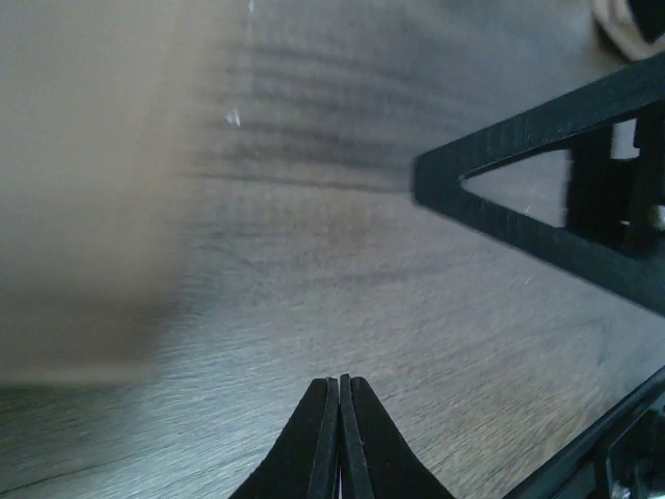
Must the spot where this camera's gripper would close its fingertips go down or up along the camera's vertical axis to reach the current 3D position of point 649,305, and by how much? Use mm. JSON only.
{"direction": "up", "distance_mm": 23}

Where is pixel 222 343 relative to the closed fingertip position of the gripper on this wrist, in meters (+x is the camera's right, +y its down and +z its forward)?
(-0.039, -0.004, 0.043)

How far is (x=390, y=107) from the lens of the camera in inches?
7.85

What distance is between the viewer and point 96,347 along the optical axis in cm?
11.5

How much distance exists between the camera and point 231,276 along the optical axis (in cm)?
14.2

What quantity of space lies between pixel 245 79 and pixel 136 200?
0.202 ft

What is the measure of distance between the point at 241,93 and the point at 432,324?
140 millimetres

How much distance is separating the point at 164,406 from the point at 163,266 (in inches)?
1.71

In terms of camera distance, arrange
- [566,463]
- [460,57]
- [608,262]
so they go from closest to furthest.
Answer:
[608,262], [460,57], [566,463]

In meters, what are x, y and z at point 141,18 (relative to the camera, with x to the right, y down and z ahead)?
(-0.062, -0.075, 0.129)

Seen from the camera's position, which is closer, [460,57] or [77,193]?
[77,193]

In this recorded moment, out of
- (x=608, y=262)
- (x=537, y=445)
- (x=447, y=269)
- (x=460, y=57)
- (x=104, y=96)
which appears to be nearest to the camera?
(x=608, y=262)

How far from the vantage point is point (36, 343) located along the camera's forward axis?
10.6 centimetres

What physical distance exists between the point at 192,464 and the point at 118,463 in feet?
0.073

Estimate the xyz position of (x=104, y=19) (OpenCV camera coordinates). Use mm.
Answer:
(-70, -71, 122)

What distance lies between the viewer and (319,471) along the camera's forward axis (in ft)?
0.185

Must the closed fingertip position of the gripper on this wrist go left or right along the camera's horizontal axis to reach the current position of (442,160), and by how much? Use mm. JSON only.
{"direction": "right", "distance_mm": 29}

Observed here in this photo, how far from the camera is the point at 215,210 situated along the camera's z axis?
0.140 m

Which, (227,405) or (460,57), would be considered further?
(460,57)

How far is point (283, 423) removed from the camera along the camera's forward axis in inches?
5.90

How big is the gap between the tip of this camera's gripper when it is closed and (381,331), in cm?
9.2

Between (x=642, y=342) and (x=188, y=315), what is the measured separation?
0.460 m

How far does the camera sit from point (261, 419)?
145 millimetres

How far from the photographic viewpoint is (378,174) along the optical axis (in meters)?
0.191

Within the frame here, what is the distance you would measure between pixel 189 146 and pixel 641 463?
1.385 ft

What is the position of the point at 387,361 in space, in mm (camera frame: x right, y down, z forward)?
(23, 49, 185)

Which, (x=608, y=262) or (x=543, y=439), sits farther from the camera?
(x=543, y=439)
